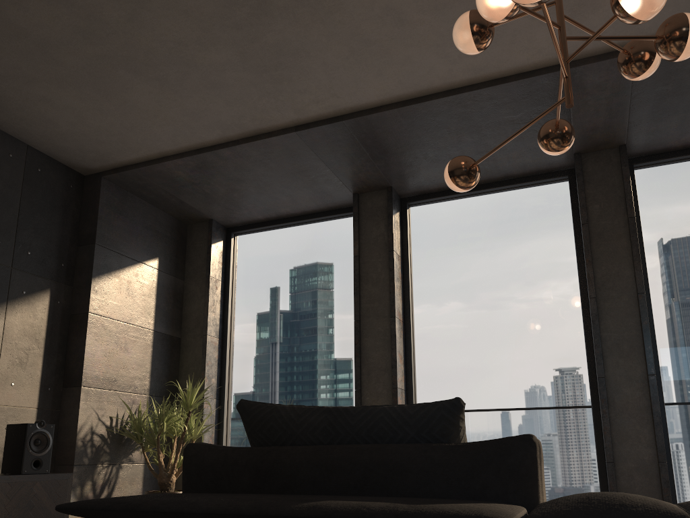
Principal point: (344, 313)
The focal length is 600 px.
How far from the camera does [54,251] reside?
483cm

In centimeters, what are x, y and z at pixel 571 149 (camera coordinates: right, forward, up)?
(180, 472, 130)

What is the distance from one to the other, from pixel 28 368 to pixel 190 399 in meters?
1.24

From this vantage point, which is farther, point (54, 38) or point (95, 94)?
point (95, 94)

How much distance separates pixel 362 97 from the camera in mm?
4100

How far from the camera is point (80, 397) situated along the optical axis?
4684mm

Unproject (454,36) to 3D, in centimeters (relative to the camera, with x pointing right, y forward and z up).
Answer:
(51, 275, 128)

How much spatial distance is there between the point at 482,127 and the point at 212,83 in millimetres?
1951

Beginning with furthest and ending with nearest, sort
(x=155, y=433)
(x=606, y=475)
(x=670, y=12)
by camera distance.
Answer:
(x=155, y=433) → (x=606, y=475) → (x=670, y=12)

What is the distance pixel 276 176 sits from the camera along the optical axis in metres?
5.14

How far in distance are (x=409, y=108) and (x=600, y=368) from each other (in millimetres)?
2331

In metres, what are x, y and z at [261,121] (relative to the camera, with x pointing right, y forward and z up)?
(-0.61, 4.38, 1.42)

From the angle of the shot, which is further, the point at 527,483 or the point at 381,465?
the point at 381,465

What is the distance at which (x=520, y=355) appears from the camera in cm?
489

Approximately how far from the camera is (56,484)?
401 cm

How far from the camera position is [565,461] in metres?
4.60

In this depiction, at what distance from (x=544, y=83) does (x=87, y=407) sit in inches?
162

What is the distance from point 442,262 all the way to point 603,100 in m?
1.84

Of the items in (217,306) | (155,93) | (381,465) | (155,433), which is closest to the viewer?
(381,465)

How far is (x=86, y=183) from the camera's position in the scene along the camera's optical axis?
518 centimetres

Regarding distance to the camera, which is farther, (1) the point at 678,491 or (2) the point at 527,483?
(1) the point at 678,491

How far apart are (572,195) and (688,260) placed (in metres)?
1.02

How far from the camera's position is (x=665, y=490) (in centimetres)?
405
